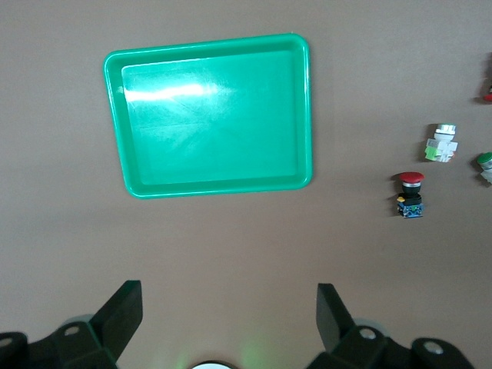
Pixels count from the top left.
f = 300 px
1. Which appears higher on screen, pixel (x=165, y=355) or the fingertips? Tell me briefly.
In the picture, the fingertips appear higher than pixel (x=165, y=355).
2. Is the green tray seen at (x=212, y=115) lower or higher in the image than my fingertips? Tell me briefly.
In the image, the green tray seen at (x=212, y=115) appears higher than the fingertips.
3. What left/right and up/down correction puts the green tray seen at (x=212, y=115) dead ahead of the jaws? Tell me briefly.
5.3 centimetres left and 15.7 centimetres up.
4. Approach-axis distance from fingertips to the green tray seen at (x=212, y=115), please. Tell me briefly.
I'd say 37.4 centimetres.
